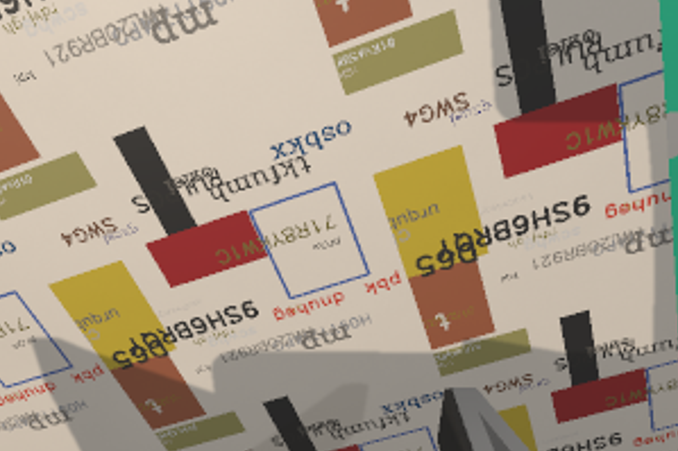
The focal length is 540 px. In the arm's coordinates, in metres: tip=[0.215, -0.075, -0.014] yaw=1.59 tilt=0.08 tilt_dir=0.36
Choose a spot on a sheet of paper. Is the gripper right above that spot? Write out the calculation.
Sheet of paper: at (205, 159)
Spot straight below the gripper: (226, 343)
Error right in the image ≈ -0.002 m
Error up in the image ≈ 0.045 m
Image right, in the arm's axes = (cos(yaw), sin(yaw)) = (cos(1.59), sin(1.59)) = (-0.019, 1.000)
Image up, in the arm's axes = (-sin(yaw), cos(yaw)) = (-1.000, -0.019)
Move = error right * image right + error up * image up = -0.002 * (-0.019, 1.000) + 0.045 * (-1.000, -0.019) = (-0.045, -0.003) m
New position = tip + move = (0.215, -0.075) + (-0.045, -0.003) = (0.170, -0.078) m
Length of the move = sqrt((-0.045)^2 + (-0.003)^2) = 0.045 m
Lined up (within 0.02 m)? 0.045 >= 0.02, so no
